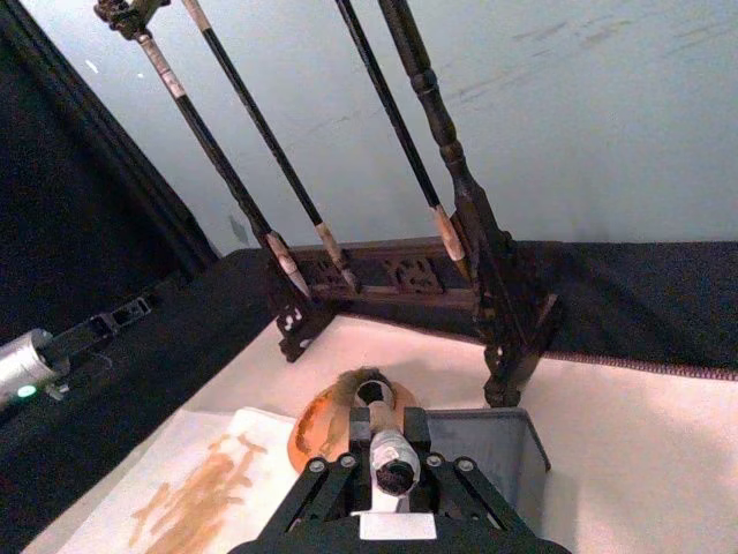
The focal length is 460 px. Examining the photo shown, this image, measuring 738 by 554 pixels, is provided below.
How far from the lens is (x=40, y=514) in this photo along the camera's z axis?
491 mm

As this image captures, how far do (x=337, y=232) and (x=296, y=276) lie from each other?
0.821ft

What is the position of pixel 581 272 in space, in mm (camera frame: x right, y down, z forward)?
(181, -4, 380)

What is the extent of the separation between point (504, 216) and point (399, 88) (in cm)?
16.8

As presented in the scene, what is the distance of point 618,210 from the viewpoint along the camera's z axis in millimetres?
385

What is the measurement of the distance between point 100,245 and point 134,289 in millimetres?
121

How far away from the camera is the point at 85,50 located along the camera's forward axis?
87.2cm

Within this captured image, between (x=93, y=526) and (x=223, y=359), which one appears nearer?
(x=93, y=526)

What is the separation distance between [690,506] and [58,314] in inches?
43.33

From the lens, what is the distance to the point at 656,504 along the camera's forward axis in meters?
0.216

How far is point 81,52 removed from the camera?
2.924 feet

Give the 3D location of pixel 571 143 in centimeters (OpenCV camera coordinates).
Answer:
(17.0, -11.2, 37.6)

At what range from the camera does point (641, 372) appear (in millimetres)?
277

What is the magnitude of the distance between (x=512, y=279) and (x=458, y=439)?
115 mm

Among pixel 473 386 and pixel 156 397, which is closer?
pixel 473 386

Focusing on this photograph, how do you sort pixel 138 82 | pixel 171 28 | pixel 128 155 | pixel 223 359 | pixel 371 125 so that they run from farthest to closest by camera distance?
pixel 128 155
pixel 138 82
pixel 171 28
pixel 223 359
pixel 371 125

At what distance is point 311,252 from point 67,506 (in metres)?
0.380

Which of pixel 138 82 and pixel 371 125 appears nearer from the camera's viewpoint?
pixel 371 125

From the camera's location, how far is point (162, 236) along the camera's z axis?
1.077 metres

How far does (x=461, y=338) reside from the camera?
39.1 centimetres

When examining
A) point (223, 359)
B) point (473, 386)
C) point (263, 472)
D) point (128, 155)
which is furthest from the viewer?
point (128, 155)

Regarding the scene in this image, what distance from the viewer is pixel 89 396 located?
0.713 metres

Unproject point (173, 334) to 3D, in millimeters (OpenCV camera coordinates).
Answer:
(-321, 94, 753)
